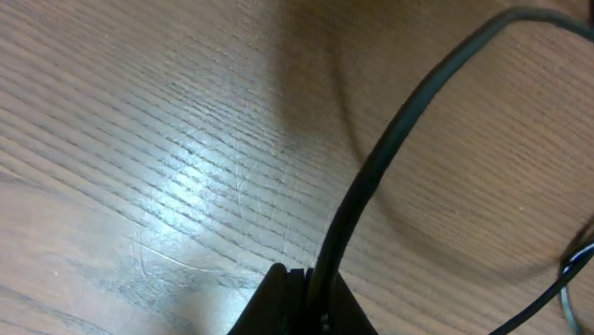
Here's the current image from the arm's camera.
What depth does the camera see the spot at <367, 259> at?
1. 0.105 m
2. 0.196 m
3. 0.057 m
2
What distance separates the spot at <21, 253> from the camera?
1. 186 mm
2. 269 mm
1
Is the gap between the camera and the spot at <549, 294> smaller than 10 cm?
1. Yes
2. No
2
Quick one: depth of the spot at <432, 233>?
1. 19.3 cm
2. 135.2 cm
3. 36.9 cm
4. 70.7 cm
1
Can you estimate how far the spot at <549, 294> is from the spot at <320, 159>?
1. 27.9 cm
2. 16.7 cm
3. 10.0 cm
2
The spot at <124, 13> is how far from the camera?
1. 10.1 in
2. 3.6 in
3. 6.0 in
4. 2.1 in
3
